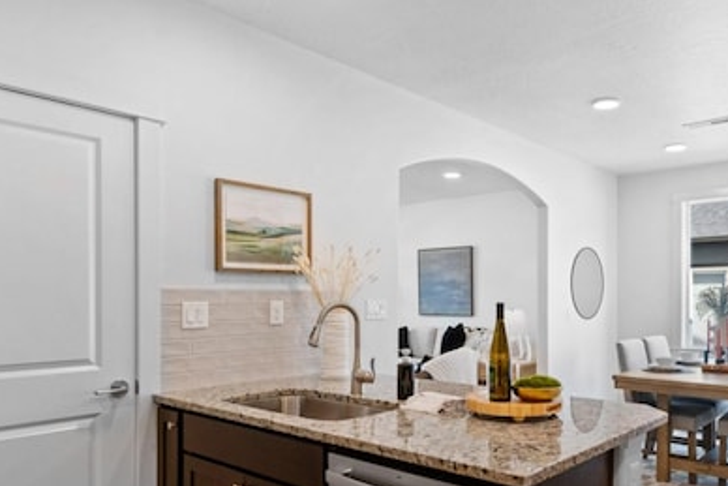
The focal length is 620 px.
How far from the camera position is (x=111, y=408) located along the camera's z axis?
2519 millimetres

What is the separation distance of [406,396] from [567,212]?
3.47 m

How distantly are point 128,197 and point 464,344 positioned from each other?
177 inches

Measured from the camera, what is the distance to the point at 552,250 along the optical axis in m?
5.04

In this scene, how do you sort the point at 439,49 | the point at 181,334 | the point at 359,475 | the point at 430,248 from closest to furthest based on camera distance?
the point at 359,475
the point at 181,334
the point at 439,49
the point at 430,248

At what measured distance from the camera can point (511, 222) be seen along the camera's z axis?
711 centimetres

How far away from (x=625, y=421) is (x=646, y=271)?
449cm

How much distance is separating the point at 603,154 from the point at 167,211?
3.91 m

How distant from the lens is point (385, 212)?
3.57 meters

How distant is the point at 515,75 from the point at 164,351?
2327mm

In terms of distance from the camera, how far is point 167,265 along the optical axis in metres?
2.69

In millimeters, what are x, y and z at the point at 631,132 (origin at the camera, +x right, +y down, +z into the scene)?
(2017, -840, 4488)

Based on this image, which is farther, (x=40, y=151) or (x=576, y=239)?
(x=576, y=239)

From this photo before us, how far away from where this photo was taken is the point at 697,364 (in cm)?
428

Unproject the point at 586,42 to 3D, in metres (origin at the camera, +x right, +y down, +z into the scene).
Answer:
(1.10, -0.99, 2.98)

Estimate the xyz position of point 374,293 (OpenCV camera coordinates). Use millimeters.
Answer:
(67, 284, 3460)

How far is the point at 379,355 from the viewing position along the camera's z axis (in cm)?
346

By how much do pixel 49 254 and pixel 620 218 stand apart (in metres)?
5.24

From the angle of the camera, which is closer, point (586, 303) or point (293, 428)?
point (293, 428)

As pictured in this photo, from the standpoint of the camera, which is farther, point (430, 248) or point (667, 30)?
point (430, 248)

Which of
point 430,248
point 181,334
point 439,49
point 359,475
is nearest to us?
point 359,475

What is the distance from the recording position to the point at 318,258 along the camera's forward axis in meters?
3.20

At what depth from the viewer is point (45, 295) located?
241 centimetres
